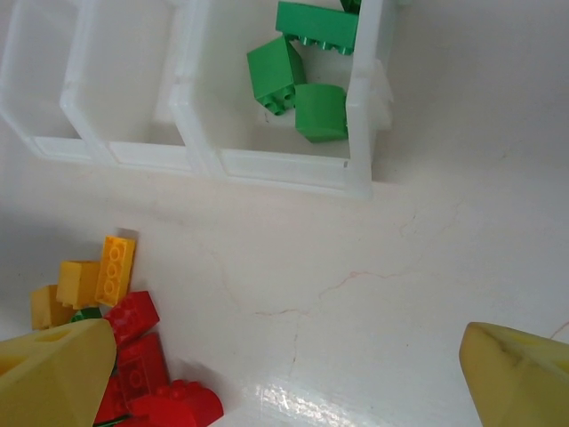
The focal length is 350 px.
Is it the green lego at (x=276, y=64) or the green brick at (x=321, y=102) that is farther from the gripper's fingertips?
The green lego.
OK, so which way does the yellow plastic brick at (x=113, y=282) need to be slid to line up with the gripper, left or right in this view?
Right.
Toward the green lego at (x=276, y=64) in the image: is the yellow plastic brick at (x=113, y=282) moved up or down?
Up.
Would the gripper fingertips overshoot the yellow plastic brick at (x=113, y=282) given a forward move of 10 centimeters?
No.
